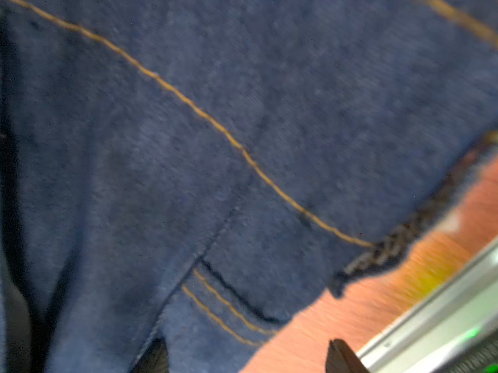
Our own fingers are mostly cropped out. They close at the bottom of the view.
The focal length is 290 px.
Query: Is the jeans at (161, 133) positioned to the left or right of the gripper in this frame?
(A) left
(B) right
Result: A
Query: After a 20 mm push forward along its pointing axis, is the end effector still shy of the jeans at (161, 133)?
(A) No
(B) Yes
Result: A
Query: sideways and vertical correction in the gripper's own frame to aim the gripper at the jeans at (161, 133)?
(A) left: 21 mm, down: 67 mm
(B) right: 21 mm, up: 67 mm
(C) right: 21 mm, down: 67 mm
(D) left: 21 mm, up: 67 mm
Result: D
